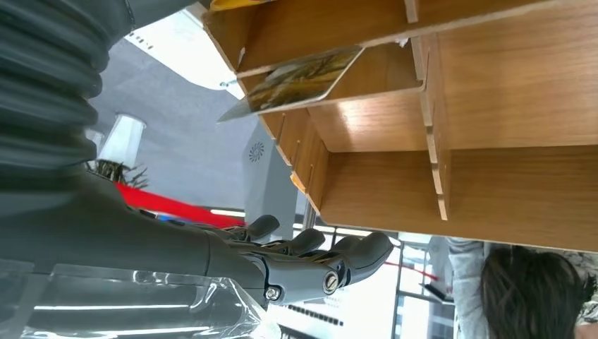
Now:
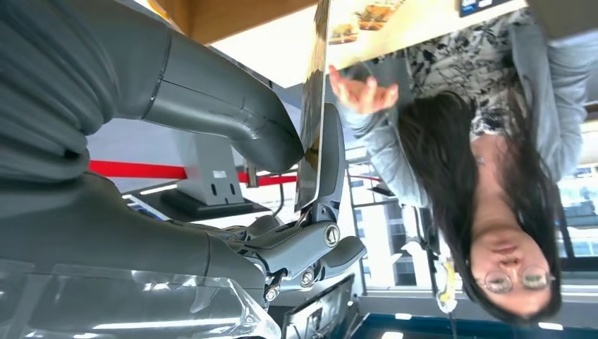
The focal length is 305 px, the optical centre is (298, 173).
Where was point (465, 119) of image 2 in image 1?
[575, 299]
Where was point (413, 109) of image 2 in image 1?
[508, 257]
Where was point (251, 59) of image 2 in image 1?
hidden
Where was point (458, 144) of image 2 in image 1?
[557, 320]
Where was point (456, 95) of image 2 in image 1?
[568, 263]
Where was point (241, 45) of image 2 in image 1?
hidden
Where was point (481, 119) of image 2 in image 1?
[596, 305]
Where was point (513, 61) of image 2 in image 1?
out of view
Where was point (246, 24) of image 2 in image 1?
[365, 214]
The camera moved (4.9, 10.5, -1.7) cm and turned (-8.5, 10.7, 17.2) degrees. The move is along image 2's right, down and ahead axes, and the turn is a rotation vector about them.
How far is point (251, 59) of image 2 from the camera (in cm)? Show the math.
In image 1: hidden, so can't triangulate
Estimated depth ≈ 56.0 cm
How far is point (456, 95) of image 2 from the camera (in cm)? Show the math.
In image 1: (568, 263)
Lens distortion: small
With the camera's turn undone = (568, 263) rotated by (8.5, -10.7, -17.2) degrees = (484, 144)
Parallax in y = 144 − 95 = 49 px
Pixels from centre = 144 − 173 = -29 px
Depth = (focal length × move down − pixels from centre × move ahead) / parallax = (305 × 10.5 − (-29) × (-1.7)) / 49 = (3202.5 − 49.3) / 49 = 3153.2 / 49 = 64.4 cm
